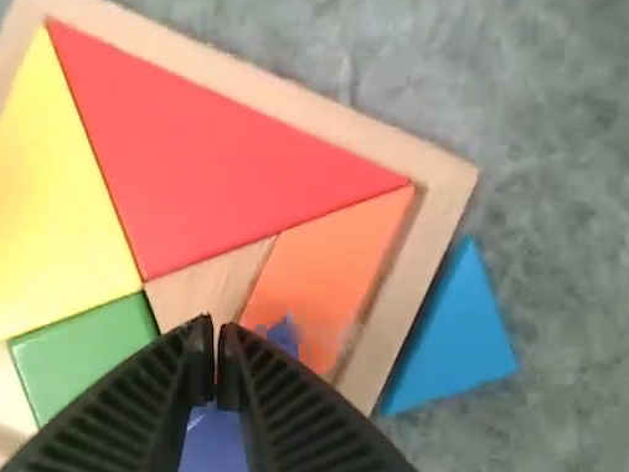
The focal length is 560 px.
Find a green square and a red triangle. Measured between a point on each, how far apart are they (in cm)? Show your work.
Green square: pixel (87, 363), depth ~ 13.5 cm
Red triangle: pixel (211, 158), depth ~ 13.5 cm
Difference across the image ~ 5.8 cm
Depth difference = 13.5 - 13.5 = 0.0 cm
Total distance = sqrt(difference across the image**2 + depth difference**2) = sqrt(5.8**2 + 0.0**2) = 5.8 cm
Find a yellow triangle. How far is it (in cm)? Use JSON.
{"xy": [25, 213], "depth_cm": 13.7}
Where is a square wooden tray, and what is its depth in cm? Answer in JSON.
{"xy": [446, 213], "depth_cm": 13.6}
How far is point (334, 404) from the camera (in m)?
0.10
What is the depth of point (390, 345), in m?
0.14
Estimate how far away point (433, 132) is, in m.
0.14
